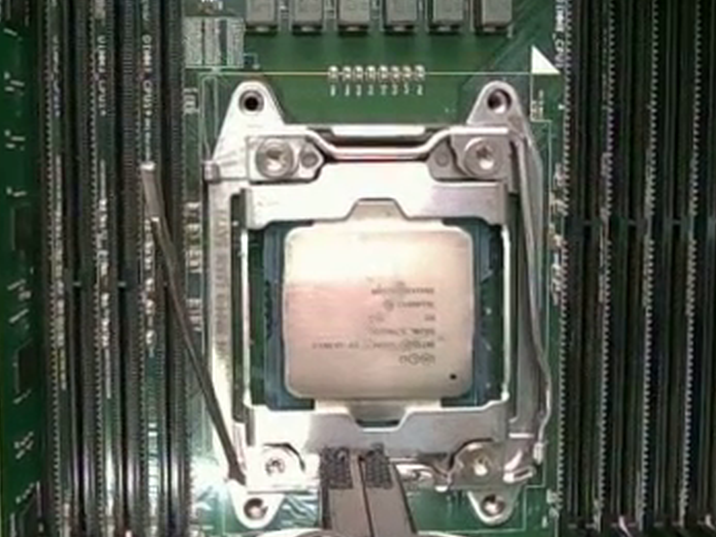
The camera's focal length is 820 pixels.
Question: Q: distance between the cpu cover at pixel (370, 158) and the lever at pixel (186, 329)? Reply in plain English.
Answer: It's about 5.7cm.

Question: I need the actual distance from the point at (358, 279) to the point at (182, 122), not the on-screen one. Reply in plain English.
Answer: About 5.3cm.

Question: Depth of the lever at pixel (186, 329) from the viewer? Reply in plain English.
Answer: 18.5cm from the camera.

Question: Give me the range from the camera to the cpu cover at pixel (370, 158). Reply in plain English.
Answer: It's 18.2cm away.

